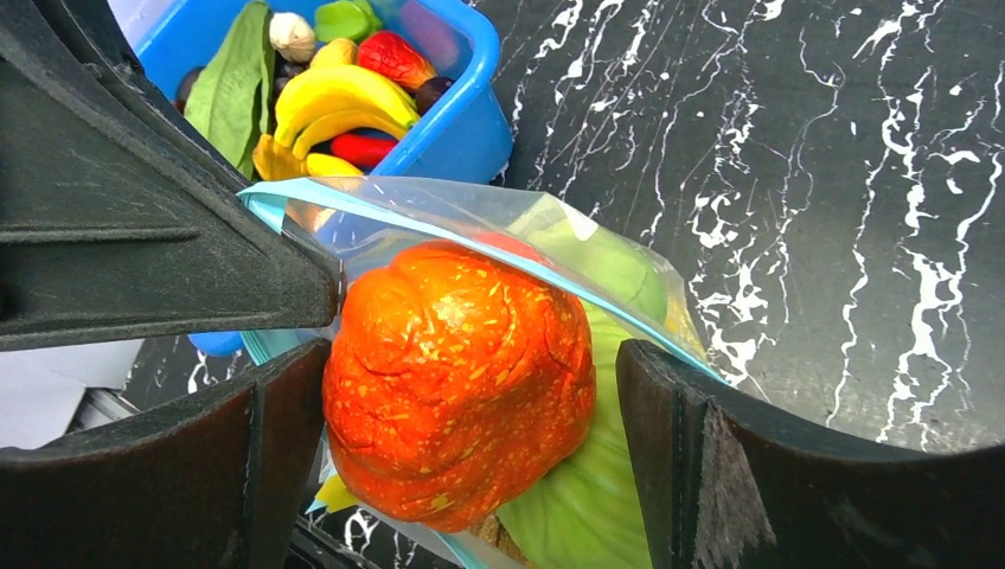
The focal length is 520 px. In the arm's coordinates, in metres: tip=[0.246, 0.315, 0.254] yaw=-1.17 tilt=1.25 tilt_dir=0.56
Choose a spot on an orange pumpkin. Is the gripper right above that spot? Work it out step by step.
Orange pumpkin: at (462, 373)
Spot straight below the gripper: (474, 349)
Error right in the picture ≈ 0.011 m (as if seen from straight overhead; perspective puts the point's pixel left of the landing spot)
Error up in the picture ≈ -0.012 m
Picture right, in the arm's axes = (cos(yaw), sin(yaw)) = (cos(-1.17), sin(-1.17)) = (0.390, -0.921)
Picture up, in the arm's axes = (-sin(yaw), cos(yaw)) = (0.921, 0.390)
Move = error right × picture right + error up × picture up = 0.011 × (0.390, -0.921) + (-0.012) × (0.921, 0.390) = (-0.007, -0.015) m
New position = tip + move = (0.246, 0.315) + (-0.007, -0.015) = (0.239, 0.300) m
Length of the move = √((-0.007)² + (-0.015)²) = 0.017 m
Lined up (within 0.02 m)? 0.017 < 0.02, so yes
